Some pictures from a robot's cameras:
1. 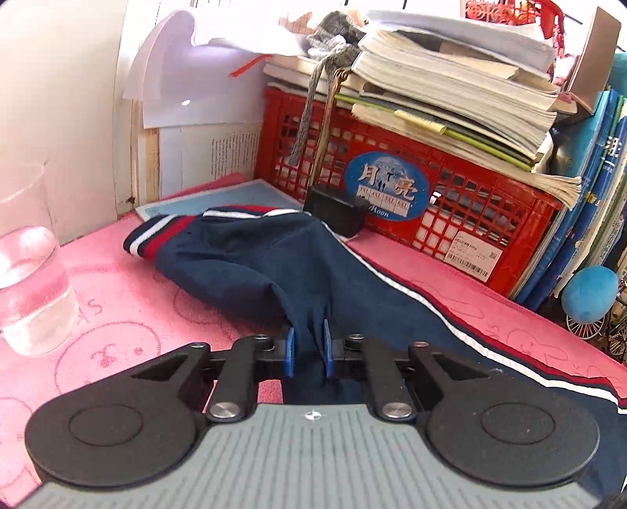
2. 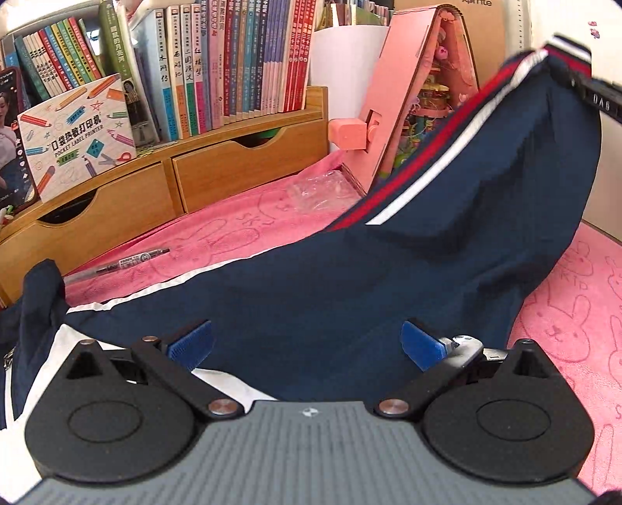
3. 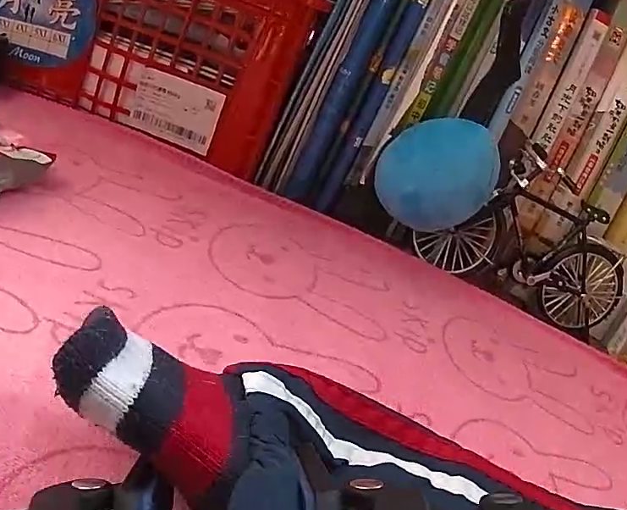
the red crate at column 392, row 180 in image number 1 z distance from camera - 31.7 cm
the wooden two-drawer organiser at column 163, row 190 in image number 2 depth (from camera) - 28.5 cm
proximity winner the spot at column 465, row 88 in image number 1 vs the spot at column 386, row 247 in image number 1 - the spot at column 465, row 88 in image number 1
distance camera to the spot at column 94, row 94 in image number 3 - 39.6 cm
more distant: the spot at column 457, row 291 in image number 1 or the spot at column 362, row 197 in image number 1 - the spot at column 362, row 197 in image number 1
